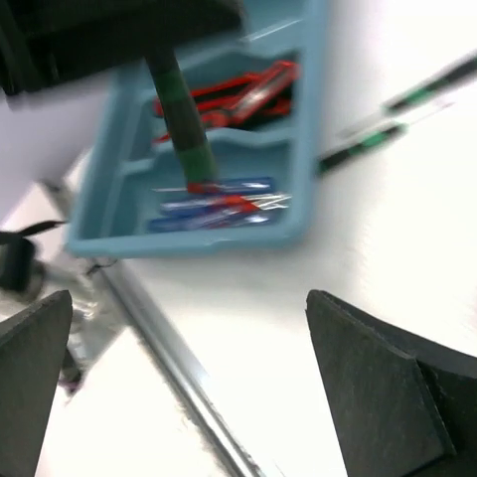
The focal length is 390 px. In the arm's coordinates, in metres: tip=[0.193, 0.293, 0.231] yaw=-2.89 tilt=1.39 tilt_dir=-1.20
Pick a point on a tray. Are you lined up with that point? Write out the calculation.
Tray: pixel (115, 203)
Where the gripper would land if lowered straight down: (351, 385)
Offset right in the image ≈ -0.234 m
Offset up in the image ≈ 0.241 m
Image right, in the arm's axes = (cos(yaw), sin(yaw)) = (cos(-2.89), sin(-2.89)) = (-0.969, -0.249)
Image up, in the arm's axes = (-sin(yaw), cos(yaw)) = (0.249, -0.969)
Move = offset right · image right + offset up · image up = -0.234 · (-0.969, -0.249) + 0.241 · (0.249, -0.969) = (0.287, -0.175) m
Target = tip + move = (0.193, 0.293) + (0.287, -0.175) = (0.480, 0.118) m
Length of the move = √(0.287² + (-0.175)²) = 0.336 m
Lined up (within 0.02 m)? 0.336 ≥ 0.02, so no
